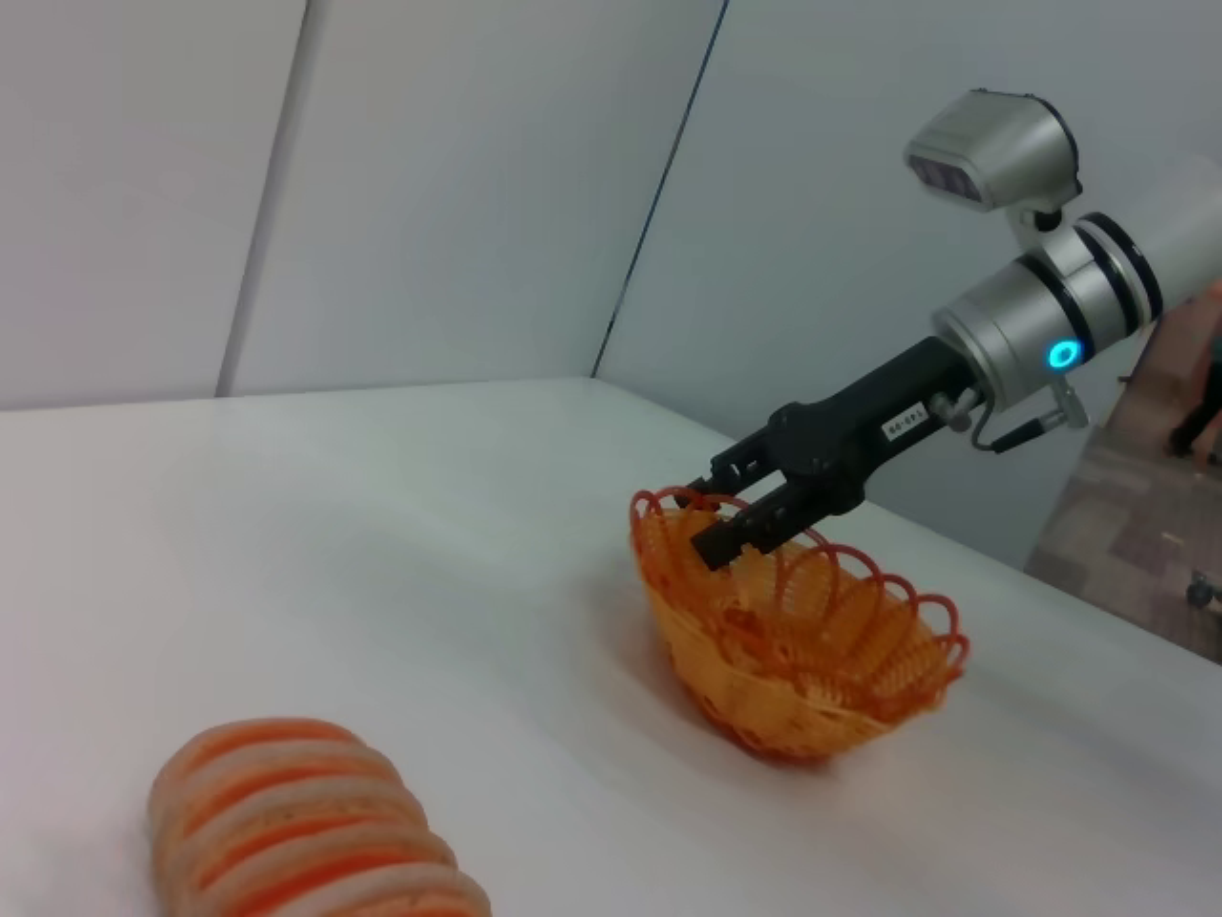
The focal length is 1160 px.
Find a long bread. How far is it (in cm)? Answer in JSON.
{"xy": [304, 831], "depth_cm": 24.5}
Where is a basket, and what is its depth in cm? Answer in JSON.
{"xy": [802, 639], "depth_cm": 48.9}
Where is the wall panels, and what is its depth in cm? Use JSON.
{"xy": [478, 170], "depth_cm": 70.4}
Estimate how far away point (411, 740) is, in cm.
35.9
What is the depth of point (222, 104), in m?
0.528
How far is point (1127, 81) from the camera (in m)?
0.767
